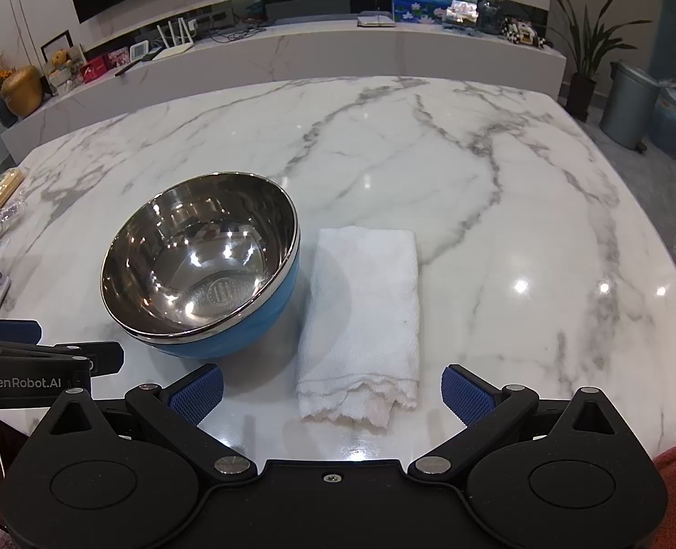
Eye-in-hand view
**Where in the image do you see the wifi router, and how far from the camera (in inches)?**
<175, 41>, 52 inches

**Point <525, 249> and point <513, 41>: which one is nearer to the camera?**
point <525, 249>

